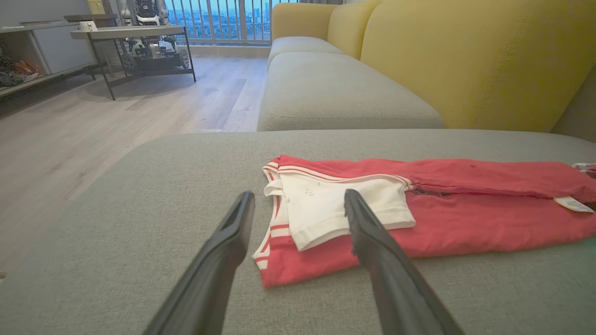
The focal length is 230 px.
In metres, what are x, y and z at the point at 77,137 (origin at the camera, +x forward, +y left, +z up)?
(1.178, 1.188, 0.215)

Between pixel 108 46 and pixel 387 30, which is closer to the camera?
pixel 387 30

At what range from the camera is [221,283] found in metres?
0.067

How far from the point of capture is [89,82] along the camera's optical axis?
2.020 metres

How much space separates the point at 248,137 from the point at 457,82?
651 mm

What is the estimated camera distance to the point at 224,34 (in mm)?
3394

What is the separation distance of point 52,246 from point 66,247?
0.022 m

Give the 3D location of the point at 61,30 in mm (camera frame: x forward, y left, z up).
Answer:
(1695, 1902, 1193)

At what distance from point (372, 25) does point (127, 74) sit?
2.297 meters

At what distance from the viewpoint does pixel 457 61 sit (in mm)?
664

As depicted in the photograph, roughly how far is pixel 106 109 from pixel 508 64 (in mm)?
2076

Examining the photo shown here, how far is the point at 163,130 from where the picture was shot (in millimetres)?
1270

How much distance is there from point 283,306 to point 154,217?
0.175 metres

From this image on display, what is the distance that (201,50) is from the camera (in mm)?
3329

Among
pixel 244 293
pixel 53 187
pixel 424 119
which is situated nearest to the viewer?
pixel 244 293

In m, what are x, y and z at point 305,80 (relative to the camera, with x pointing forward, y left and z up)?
(0.810, -0.026, 0.348)

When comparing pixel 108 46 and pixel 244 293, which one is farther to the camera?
pixel 108 46

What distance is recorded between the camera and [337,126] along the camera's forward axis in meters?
0.629

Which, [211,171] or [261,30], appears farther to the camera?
[261,30]

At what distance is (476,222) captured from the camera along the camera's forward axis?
0.765ft

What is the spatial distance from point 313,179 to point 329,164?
4.7 centimetres

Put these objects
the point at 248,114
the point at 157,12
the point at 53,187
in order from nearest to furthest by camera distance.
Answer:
1. the point at 53,187
2. the point at 248,114
3. the point at 157,12

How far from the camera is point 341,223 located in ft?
0.665
